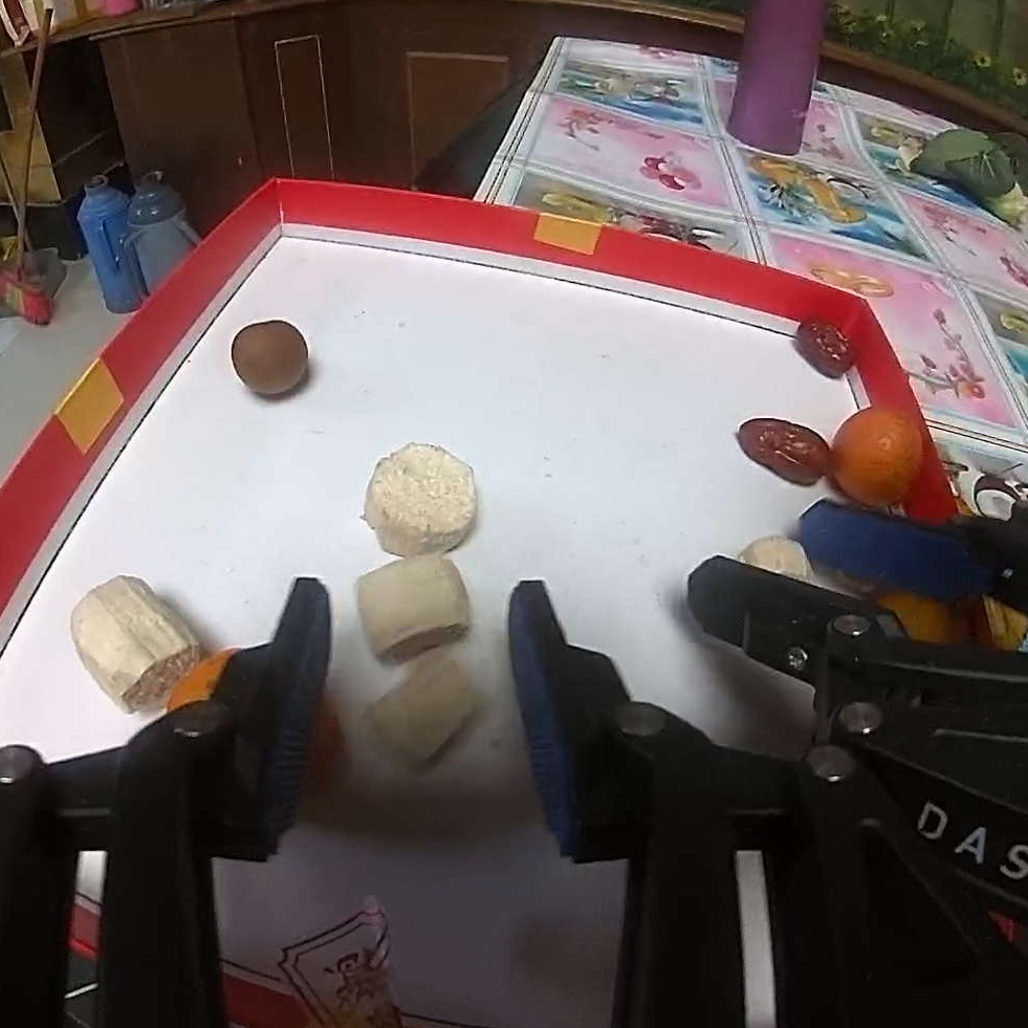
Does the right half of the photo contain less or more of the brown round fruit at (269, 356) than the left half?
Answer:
less
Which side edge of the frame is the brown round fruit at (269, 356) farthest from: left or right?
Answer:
right
